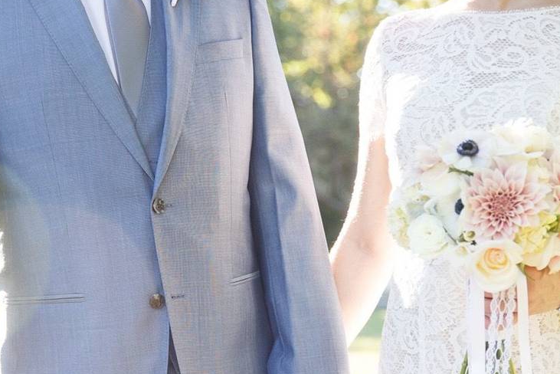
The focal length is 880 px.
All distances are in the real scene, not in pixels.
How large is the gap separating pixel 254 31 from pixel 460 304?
3.25ft

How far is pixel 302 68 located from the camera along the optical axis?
18.5m

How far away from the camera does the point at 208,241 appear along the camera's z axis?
95.1 inches

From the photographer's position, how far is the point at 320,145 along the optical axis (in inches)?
688

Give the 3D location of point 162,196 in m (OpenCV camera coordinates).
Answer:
(-0.31, 0.03, 2.36)

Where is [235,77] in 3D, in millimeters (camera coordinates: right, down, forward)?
(-125, -308, 2507)

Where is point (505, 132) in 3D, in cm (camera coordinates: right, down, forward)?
(54, -13, 209)

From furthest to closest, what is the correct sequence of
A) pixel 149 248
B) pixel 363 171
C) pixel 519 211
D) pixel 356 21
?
pixel 356 21, pixel 363 171, pixel 149 248, pixel 519 211

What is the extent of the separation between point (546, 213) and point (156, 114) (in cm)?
104

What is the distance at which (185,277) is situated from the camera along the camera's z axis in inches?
93.8

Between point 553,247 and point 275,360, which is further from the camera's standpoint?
point 275,360

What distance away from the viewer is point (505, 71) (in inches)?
97.3

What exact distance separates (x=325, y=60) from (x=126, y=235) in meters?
16.9

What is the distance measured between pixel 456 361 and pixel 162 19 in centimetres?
125

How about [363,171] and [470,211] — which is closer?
[470,211]

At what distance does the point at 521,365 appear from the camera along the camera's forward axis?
226 cm

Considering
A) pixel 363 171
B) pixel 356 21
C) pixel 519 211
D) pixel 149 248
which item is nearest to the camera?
pixel 519 211

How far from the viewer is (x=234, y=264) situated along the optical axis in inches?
97.3

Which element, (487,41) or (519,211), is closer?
(519,211)

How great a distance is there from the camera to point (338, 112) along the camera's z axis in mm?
17833

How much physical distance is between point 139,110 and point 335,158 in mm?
15124

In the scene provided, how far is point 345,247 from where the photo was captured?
2855 mm

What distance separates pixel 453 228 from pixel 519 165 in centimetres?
21
